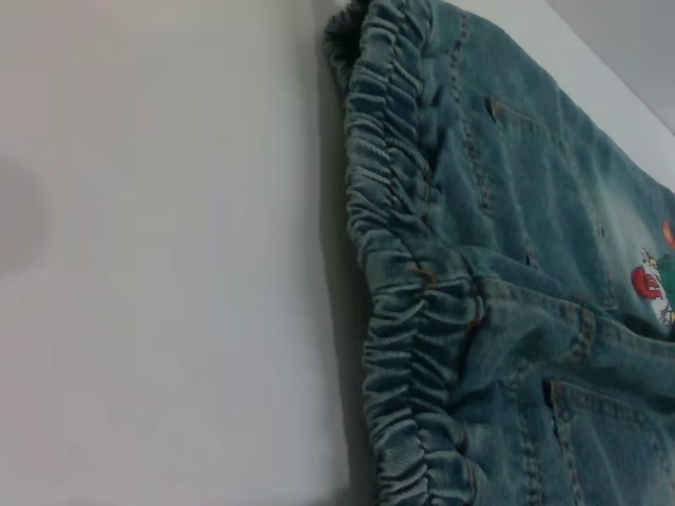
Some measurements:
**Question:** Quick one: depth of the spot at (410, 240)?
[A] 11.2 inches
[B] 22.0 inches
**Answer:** A

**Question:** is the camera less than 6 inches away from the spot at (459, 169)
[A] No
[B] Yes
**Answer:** A

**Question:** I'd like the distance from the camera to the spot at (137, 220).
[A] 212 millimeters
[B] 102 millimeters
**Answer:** A

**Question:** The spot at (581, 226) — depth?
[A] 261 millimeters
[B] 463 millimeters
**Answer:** B

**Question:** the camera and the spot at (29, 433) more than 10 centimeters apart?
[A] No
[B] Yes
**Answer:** B

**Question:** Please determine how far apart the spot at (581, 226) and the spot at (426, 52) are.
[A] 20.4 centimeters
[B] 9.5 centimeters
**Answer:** A

